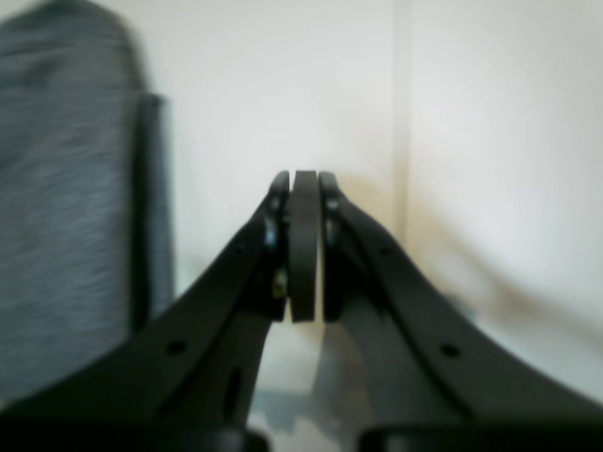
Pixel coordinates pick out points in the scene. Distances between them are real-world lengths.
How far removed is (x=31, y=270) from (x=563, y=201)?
0.995 feet

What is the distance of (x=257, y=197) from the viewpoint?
0.654 ft

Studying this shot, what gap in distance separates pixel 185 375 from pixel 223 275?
0.086ft

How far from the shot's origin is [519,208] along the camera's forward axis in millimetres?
155

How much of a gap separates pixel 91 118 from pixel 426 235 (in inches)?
8.62

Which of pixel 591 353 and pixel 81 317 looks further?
pixel 81 317

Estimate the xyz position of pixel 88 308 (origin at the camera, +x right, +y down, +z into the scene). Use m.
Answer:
(-0.129, 0.050, 0.212)

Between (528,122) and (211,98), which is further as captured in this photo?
(211,98)

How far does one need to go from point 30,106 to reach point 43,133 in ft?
0.084

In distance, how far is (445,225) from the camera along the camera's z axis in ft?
0.543

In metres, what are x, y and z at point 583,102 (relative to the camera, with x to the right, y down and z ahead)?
(0.124, -0.054, 0.146)

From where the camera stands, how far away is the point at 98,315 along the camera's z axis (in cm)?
21.1

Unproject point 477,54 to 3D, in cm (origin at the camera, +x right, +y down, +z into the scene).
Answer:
(8.3, -8.1, 15.9)

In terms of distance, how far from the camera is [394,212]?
0.570ft

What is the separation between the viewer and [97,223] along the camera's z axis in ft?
0.711

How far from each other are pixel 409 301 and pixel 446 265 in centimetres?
11.1

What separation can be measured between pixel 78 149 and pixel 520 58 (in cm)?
25.6

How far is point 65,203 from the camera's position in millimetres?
223

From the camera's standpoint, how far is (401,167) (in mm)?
172

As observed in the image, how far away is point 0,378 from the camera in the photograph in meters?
0.226

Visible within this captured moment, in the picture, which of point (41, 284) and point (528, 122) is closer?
point (528, 122)
